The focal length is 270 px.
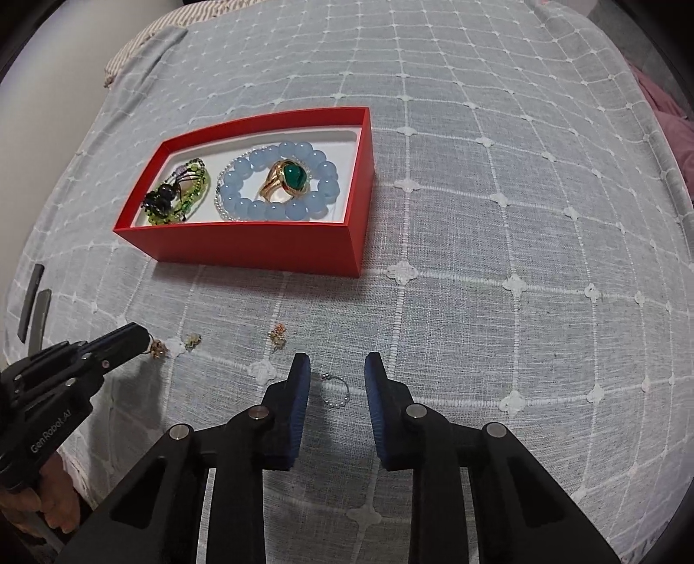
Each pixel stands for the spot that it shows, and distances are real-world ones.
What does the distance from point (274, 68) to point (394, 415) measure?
1.573 ft

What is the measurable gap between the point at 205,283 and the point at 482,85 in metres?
0.386

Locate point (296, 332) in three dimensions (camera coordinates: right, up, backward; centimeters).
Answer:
(-2.5, -2.3, -15.1)

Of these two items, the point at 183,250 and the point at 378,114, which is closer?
the point at 183,250

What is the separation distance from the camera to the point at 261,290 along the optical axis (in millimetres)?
166

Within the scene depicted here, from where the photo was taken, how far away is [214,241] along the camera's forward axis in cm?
13.9

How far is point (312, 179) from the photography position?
142 millimetres

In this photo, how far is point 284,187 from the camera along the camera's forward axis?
0.435 ft

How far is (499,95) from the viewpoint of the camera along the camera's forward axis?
21.5 cm

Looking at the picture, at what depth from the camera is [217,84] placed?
0.331 meters

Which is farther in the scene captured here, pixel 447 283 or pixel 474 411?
pixel 447 283

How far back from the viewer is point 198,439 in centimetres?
6.3

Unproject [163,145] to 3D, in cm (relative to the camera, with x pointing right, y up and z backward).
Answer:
(-15.3, 12.9, -16.8)

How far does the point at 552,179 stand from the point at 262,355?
26.8 cm

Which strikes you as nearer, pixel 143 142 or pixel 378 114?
pixel 378 114

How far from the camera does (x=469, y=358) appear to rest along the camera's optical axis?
0.421 feet

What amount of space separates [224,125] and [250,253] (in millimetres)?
106

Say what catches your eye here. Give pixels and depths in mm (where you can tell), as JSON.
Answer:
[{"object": "pale blue bead bracelet", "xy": [277, 208]}, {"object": "red box", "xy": [260, 251], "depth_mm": 145}, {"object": "white grid", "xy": [520, 217], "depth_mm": 154}, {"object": "thin silver beaded ring", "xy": [336, 390]}, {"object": "green stone", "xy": [288, 180], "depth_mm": 132}]
